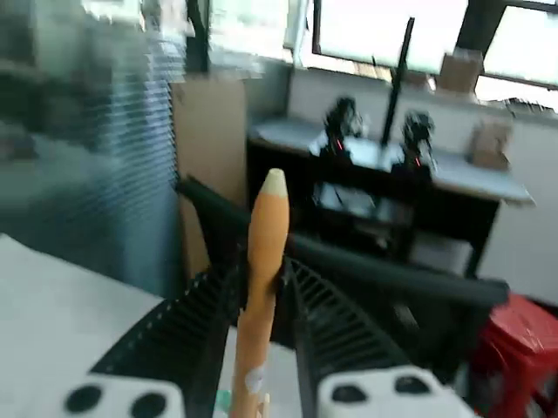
Prompt: How far is the point at (208,140) located from the pen at pixel (267,226)?
A. 39.0 inches B. 24.6 inches C. 61.8 inches
Response: C

Prompt: What is the distance between the camera and the pen at pixel (267,226)?
A. 2.5 inches B. 9.4 inches C. 4.9 inches D. 1.3 inches
Response: C

Prompt: The point at (531,313) or the point at (377,369): which one is nearer the camera?
A. the point at (531,313) B. the point at (377,369)
Response: B

Prompt: What is the range offset of the point at (105,60) behind the point at (259,268)?
A. 37.7 inches B. 22.2 inches
Response: A

Prompt: How far does the point at (22,149) lie from the point of view of this shot?
A. 51.4 inches B. 17.6 inches C. 25.1 inches D. 35.9 inches
Response: D

Prompt: What's the depth to the point at (168,371)?
A. 2.1 inches B. 3.2 inches
Response: B

